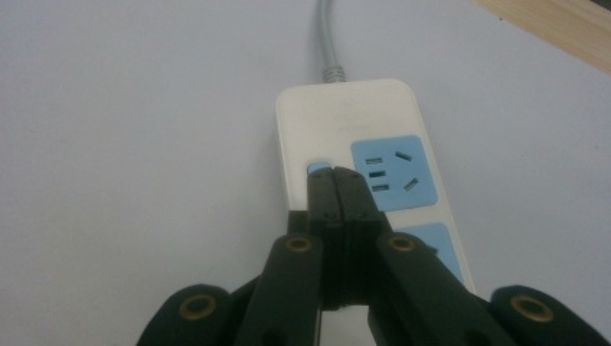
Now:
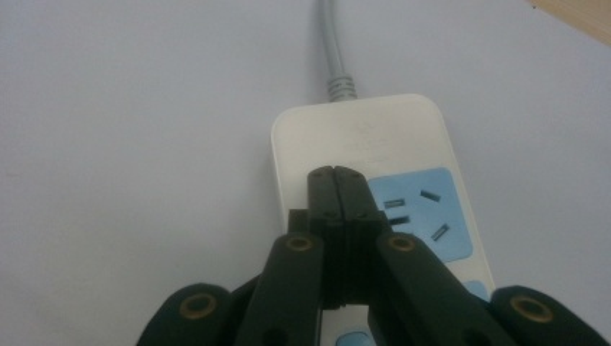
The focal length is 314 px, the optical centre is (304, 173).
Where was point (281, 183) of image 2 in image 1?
[283, 143]
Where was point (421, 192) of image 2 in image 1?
[396, 153]
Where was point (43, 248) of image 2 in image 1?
[88, 199]
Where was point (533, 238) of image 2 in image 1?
[497, 204]
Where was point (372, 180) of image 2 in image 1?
[356, 144]
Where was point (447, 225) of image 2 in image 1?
[416, 179]
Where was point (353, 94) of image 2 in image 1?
[343, 80]
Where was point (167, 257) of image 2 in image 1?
[188, 209]
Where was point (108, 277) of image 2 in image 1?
[139, 223]
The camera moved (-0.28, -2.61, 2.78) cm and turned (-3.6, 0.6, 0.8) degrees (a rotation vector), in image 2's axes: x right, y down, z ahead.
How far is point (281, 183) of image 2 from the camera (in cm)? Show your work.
Match in image 1: (283, 143)
Lens distortion: small
With the camera's turn undone = (283, 143) rotated by (3.6, -0.6, -0.8) degrees = (279, 123)
Parallax in y = 123 - 183 = -60 px
Pixels from centre = 123 - 173 = -50 px
Depth = (focal length · move down - pixels from centre · move ahead) / parallax = (314 · (-2.61) - (-50) · 2.78) / (-60) = (-819.54 - (-139)) / (-60) = -680.54 / (-60) = 11.3 cm
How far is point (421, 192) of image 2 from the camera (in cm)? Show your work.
Match in image 1: (396, 153)
Lens distortion: small
With the camera's turn undone = (396, 153) rotated by (3.6, -0.6, -0.8) degrees = (393, 132)
Parallax in y = 132 - 192 = -60 px
Pixels from centre = 132 - 173 = -41 px
Depth = (focal length · move down - pixels from centre · move ahead) / parallax = (314 · (-2.61) - (-41) · 2.78) / (-60) = (-819.54 - (-113.98)) / (-60) = -705.56 / (-60) = 11.8 cm
